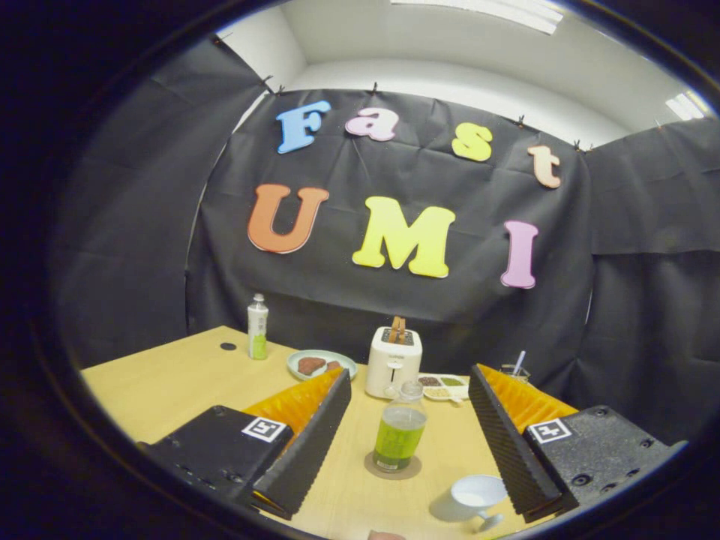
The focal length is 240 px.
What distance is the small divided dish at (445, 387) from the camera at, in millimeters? 568
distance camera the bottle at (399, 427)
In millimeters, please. 234
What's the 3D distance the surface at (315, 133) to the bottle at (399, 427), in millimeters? 1203
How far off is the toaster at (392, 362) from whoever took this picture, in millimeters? 500
